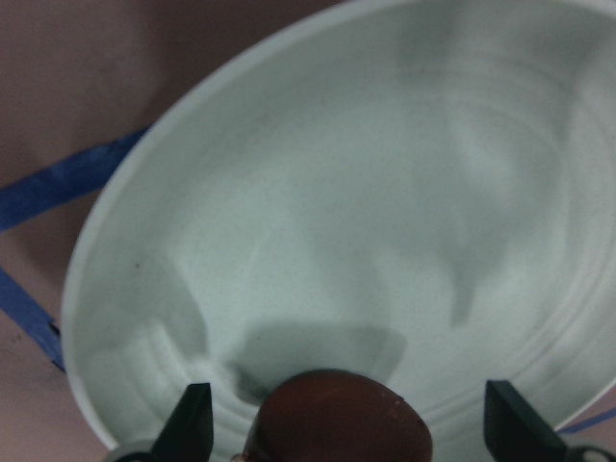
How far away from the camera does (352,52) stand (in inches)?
3.91

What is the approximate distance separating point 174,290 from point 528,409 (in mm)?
107

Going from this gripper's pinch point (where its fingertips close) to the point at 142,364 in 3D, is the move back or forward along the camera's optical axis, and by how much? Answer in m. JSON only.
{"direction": "back", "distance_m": 0.023}

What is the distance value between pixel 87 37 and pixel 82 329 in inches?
2.70

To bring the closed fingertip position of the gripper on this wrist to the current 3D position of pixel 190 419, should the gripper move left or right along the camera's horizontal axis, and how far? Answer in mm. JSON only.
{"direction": "left", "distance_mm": 45}

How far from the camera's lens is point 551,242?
0.521 feet

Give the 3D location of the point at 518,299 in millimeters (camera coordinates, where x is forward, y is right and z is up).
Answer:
(172, 80, -27)

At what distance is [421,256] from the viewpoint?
0.150 metres

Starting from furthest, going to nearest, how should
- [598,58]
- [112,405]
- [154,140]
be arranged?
[112,405] > [598,58] > [154,140]

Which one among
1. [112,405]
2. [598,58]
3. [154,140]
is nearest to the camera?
[154,140]

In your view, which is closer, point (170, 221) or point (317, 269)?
point (170, 221)

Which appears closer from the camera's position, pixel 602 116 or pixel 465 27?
pixel 465 27

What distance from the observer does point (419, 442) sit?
14.3 centimetres

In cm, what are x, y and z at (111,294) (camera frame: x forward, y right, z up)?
(11.6, -5.2, -1.7)

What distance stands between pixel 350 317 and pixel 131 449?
79 millimetres

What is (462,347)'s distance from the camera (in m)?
0.181

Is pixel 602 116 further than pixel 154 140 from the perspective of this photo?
Yes

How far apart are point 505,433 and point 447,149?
8.4cm

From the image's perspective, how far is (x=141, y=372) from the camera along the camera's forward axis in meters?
0.138

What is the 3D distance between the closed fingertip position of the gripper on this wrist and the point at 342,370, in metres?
0.011

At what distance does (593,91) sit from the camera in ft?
0.395

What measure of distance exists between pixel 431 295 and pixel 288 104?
0.090 metres

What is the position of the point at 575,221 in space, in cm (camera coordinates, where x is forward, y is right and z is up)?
(15.5, 9.2, 0.3)

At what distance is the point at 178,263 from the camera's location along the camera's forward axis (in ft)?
0.420

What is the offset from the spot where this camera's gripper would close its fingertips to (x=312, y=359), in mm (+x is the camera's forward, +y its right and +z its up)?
(5, -12, 10)

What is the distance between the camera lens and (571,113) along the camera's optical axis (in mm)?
127

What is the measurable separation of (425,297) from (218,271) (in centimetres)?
7.5
